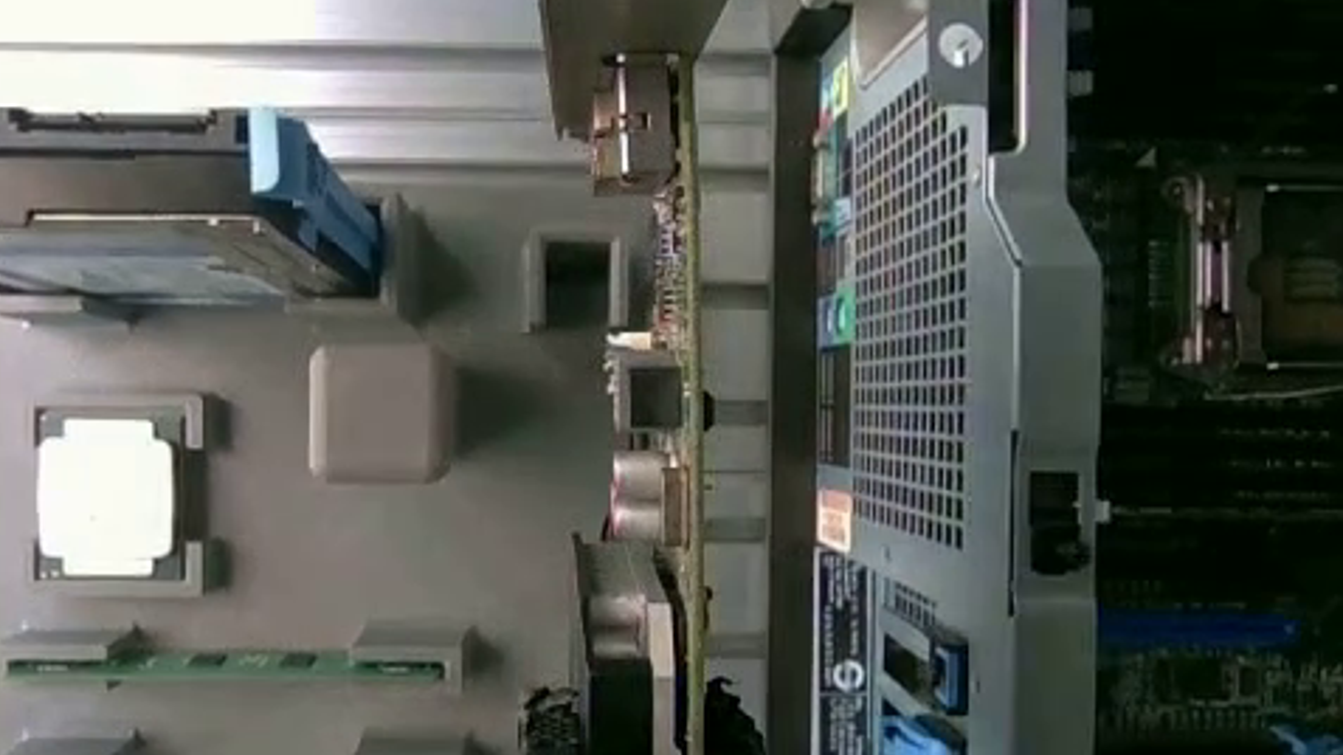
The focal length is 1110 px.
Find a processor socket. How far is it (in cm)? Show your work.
Position in the image: (1313, 260)
Edges: (1310, 164), (1310, 370)
Span in the image = 370 − 164 = 206 px
Real span ≈ 6.8 cm
Distance = focal length × real span ÷ span in the image = 1110 × 6.8 ÷ 206 = 36.6 cm
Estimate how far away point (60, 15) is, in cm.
37.3
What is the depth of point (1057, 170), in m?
0.225
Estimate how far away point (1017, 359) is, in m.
0.211
